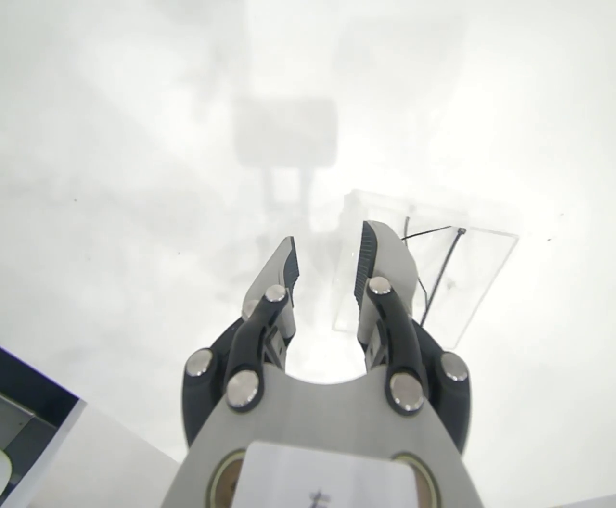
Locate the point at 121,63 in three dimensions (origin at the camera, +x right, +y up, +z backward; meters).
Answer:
(-0.121, 0.103, -0.126)

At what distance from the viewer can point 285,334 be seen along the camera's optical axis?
86 mm

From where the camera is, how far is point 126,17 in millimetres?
119

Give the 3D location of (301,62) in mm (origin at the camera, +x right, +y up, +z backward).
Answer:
(-15, 104, -128)

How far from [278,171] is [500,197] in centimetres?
16.3

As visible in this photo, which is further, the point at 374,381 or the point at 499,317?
the point at 499,317

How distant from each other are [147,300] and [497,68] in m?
0.312

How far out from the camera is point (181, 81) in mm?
130

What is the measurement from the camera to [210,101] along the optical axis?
5.28 inches

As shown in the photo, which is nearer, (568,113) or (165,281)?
(568,113)

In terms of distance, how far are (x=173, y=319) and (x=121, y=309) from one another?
0.044 metres

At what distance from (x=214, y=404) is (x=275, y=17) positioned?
0.593ft

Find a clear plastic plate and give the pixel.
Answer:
(482, 283)

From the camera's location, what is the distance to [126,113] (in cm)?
13.6

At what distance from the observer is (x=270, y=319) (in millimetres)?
77

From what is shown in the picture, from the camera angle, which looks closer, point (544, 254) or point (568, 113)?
point (568, 113)

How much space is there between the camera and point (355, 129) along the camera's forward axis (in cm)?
14.1

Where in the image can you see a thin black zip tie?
(444,265)

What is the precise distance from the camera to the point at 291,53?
126 millimetres
